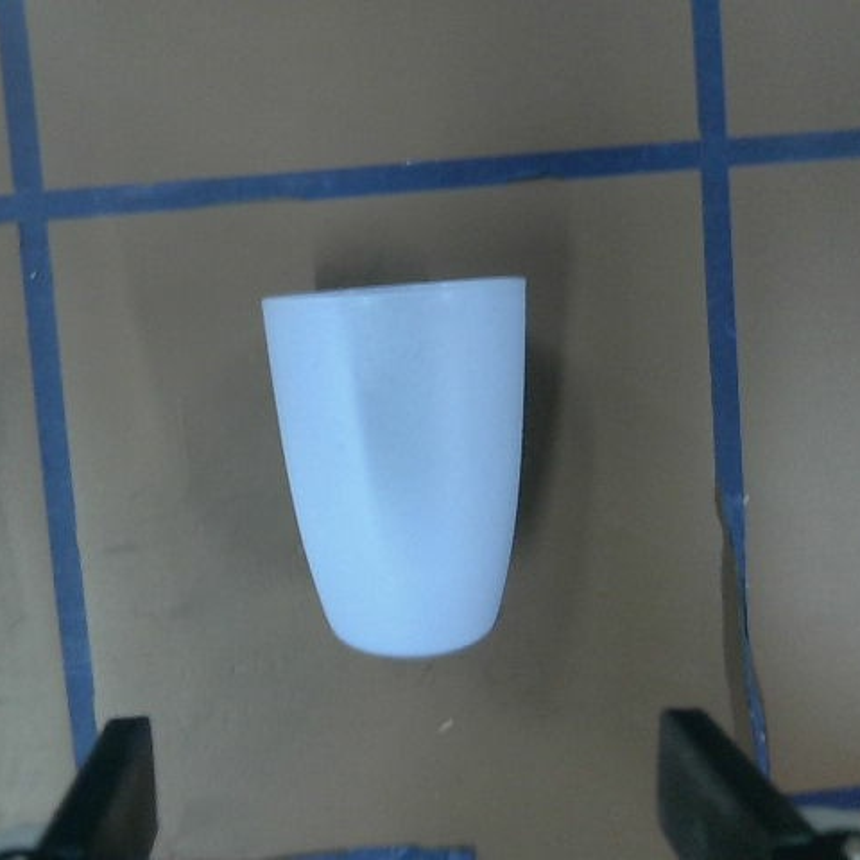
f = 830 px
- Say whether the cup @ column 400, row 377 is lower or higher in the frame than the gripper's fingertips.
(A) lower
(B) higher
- B
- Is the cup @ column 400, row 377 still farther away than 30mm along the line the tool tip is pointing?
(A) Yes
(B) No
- A
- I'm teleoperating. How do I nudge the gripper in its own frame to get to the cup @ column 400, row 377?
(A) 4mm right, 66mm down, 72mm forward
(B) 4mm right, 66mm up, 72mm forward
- B
